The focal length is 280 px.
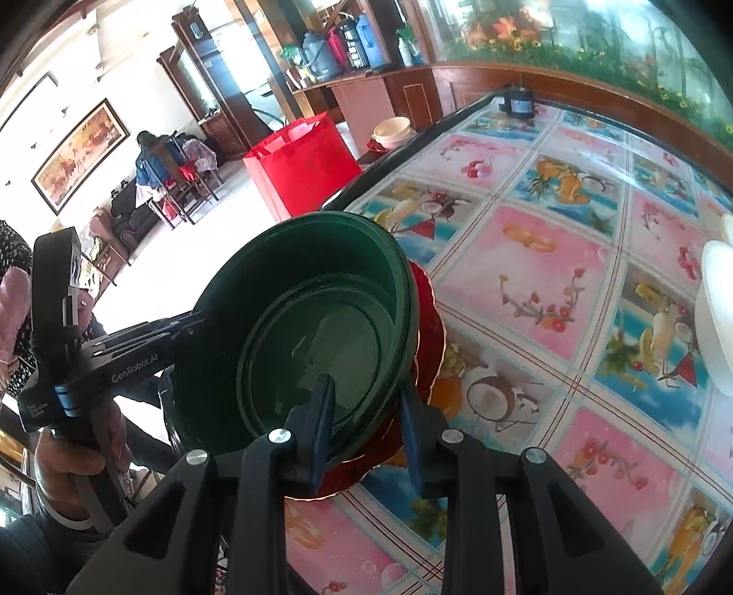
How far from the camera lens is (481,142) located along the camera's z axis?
33.7 centimetres

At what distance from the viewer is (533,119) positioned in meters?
0.350

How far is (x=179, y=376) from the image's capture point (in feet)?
0.540

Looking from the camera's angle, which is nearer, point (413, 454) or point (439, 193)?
point (413, 454)

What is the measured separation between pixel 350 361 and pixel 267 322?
8.3 cm

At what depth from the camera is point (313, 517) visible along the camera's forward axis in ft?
0.489

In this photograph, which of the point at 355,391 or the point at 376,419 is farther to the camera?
the point at 355,391

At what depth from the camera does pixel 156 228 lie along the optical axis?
3121 mm

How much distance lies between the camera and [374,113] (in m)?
1.248

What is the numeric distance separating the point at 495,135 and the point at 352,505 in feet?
1.592

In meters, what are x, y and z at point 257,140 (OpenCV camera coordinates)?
(-1.376, -2.206, 3.006)

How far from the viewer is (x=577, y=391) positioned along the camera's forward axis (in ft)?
0.467

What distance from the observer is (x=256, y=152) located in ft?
2.058

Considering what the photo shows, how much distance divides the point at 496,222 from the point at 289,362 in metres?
0.225

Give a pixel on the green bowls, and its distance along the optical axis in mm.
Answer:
(311, 321), 205 mm

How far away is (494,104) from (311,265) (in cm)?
53.5

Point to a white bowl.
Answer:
(715, 330)

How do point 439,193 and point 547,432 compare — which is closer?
point 547,432

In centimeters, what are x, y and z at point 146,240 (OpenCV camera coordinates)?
(-305.3, -97.2, 303.1)

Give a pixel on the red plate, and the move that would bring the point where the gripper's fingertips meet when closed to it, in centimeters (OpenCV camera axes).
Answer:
(429, 330), offset (3.4, -2.5, 2.1)
